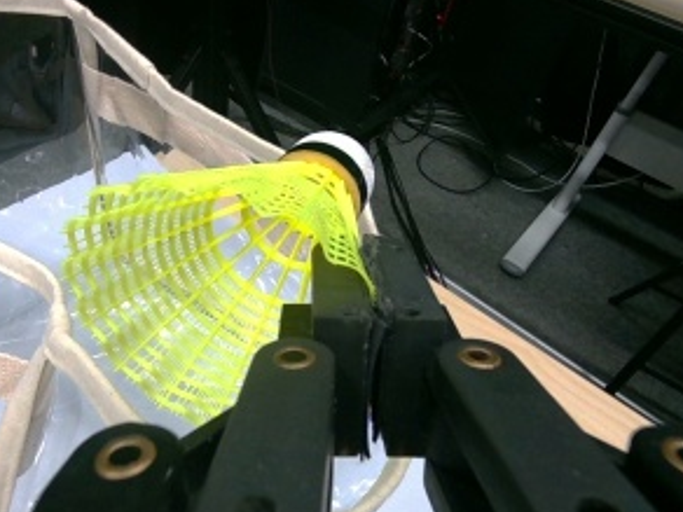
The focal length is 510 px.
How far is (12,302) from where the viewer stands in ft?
1.154

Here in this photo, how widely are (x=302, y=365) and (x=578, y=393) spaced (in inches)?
16.57

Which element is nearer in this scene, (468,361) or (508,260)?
(468,361)

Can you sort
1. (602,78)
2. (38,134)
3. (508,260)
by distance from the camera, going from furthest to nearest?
(602,78) > (508,260) > (38,134)

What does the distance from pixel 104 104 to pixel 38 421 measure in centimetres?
18.7

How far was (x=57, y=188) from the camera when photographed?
0.436m

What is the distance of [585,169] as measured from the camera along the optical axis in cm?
151.0

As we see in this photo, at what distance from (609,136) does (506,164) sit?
39.5cm

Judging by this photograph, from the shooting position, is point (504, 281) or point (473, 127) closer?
point (504, 281)

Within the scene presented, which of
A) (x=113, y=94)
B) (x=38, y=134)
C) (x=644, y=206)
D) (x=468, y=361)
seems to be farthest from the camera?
(x=644, y=206)

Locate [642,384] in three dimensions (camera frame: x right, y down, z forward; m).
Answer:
(0.728, 0.312, 1.274)

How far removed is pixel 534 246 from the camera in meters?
1.485

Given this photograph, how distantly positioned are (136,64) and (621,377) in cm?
111.9

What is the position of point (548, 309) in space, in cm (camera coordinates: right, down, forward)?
(54.2, 14.1, 136.9)

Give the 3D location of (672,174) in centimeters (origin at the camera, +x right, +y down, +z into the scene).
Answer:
(88.1, -21.9, 139.3)

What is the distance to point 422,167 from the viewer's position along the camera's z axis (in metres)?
1.695

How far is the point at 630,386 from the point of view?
126.1cm

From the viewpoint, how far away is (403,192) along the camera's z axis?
1.549m

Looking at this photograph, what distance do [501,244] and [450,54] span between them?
0.722 meters

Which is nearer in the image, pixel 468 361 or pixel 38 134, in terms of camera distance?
pixel 468 361

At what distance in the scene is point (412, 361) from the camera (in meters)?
0.080

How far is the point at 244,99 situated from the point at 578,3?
2.894 ft

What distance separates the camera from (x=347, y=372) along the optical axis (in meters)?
0.081
